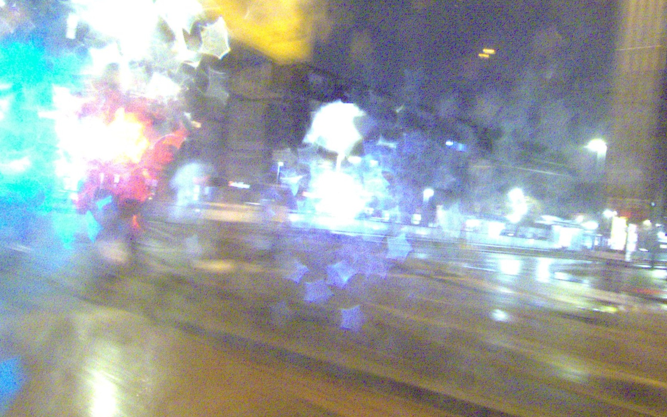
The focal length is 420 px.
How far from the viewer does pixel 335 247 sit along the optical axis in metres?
4.75

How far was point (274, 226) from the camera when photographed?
11.1 meters

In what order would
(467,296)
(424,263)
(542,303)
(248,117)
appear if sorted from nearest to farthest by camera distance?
(248,117) → (467,296) → (542,303) → (424,263)

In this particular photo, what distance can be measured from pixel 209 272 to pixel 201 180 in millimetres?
42094

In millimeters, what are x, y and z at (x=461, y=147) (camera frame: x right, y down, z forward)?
(20880, -9506, 68882)

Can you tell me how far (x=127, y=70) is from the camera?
732 centimetres

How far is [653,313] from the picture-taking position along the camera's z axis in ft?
33.7

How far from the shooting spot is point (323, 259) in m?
4.78

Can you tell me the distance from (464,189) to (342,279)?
61.5 metres

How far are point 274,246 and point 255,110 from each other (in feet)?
19.5

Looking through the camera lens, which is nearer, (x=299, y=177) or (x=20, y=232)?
(x=20, y=232)

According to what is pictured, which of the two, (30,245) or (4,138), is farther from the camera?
(4,138)

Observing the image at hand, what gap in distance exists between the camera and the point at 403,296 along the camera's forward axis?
7.01 m

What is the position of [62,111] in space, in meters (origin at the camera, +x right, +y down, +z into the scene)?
(-21.88, -7.50, 35.24)

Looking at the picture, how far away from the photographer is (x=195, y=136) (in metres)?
40.5

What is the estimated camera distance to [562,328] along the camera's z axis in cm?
608

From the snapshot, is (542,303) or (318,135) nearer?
(542,303)

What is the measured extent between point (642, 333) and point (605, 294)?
863 millimetres

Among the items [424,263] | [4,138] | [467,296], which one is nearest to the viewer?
[467,296]

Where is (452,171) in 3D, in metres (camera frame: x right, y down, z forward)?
(19.10, -5.61, 67.72)

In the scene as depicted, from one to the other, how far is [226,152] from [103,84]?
41077 mm

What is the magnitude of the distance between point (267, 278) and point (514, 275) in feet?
37.6

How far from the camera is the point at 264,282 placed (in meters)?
7.22
